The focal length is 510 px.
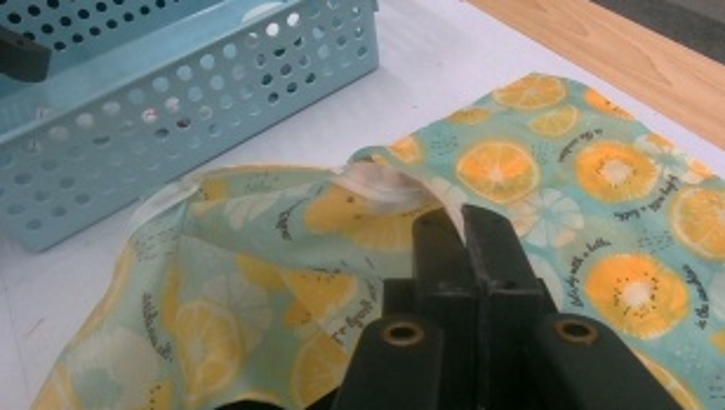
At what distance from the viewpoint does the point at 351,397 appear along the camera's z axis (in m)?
0.060

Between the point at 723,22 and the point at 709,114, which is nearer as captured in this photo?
the point at 709,114

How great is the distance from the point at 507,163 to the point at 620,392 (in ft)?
0.870

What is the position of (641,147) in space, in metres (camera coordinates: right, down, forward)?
(0.168, -0.035, 0.294)

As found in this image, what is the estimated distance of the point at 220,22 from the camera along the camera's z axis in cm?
48.2

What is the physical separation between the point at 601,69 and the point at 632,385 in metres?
0.382

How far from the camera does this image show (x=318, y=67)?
1.190 feet

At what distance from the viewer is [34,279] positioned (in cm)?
32.4

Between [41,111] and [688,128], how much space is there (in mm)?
488

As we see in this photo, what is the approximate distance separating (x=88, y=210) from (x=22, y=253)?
5.1 cm

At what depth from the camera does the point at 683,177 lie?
274 mm

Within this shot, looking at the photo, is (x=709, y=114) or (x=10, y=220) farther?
(x=709, y=114)

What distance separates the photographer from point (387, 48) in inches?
16.29

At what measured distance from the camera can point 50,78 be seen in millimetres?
459

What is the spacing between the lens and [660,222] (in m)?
0.261

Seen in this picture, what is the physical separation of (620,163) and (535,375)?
0.851 ft

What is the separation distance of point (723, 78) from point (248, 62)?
0.339m

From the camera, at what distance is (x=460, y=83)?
1.222 ft

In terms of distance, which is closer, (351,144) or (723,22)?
(351,144)

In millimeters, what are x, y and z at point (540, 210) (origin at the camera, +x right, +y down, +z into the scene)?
(102, 3, 284)

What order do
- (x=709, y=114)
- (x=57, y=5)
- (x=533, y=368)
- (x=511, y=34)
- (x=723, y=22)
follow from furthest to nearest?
(x=723, y=22) → (x=57, y=5) → (x=511, y=34) → (x=709, y=114) → (x=533, y=368)

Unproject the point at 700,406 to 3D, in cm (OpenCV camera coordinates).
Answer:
(14.6, 8.7, 20.5)

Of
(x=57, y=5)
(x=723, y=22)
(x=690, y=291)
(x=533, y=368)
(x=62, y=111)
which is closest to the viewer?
(x=533, y=368)
